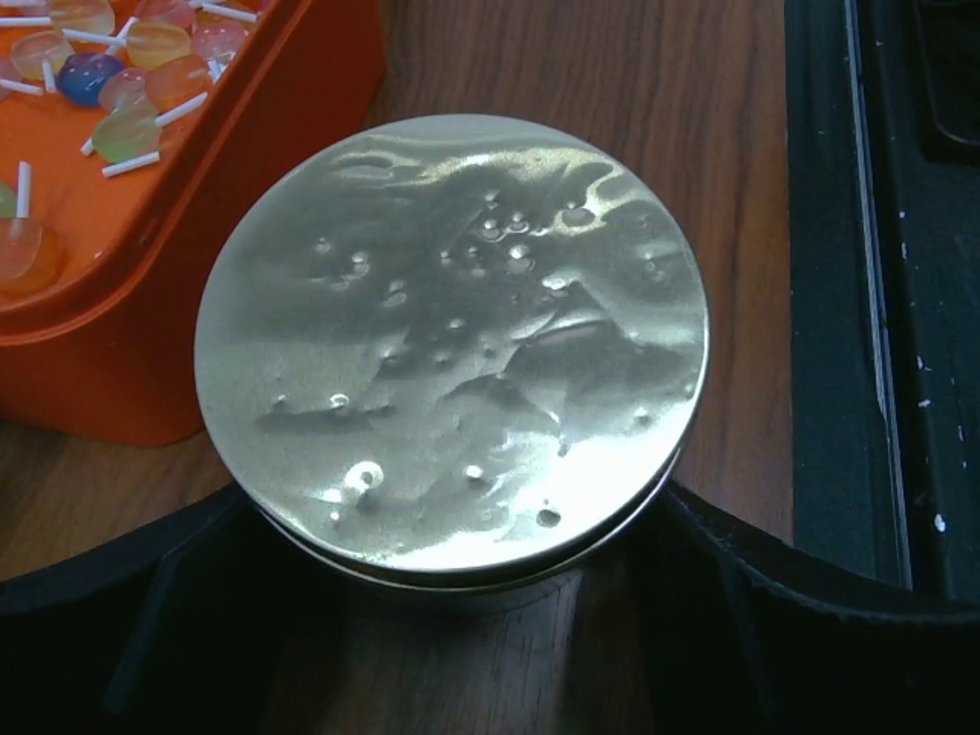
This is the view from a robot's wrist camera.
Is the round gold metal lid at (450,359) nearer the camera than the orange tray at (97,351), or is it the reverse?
The round gold metal lid.
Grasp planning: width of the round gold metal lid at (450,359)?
8cm.
